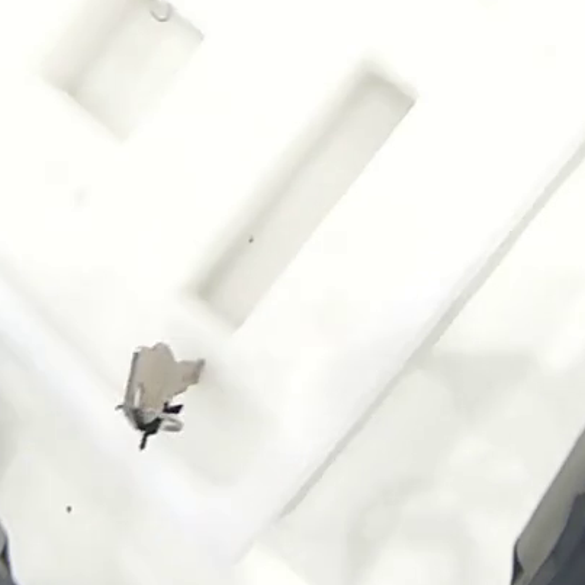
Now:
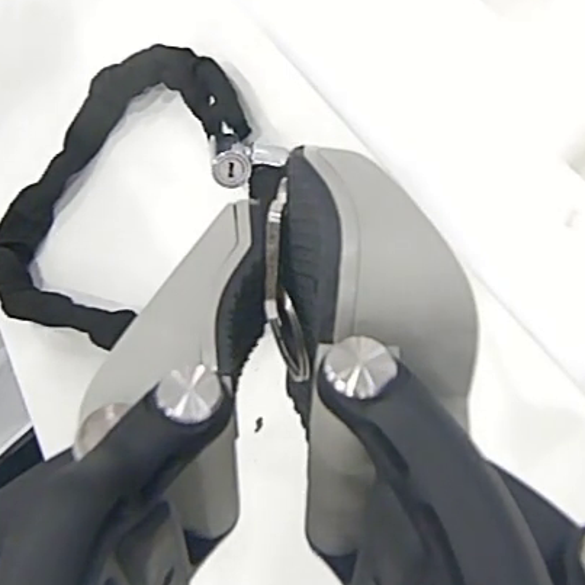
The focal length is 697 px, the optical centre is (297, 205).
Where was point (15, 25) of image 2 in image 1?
out of view
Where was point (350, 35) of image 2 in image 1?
out of view
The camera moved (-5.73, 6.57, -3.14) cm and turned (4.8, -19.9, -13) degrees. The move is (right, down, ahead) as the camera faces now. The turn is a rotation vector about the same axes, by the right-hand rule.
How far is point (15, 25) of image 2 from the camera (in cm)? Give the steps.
In image 1: out of view, so can't triangulate
Depth ≈ 54.2 cm
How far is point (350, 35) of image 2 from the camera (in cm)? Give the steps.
In image 1: out of view, so can't triangulate
Depth ≈ 31.9 cm
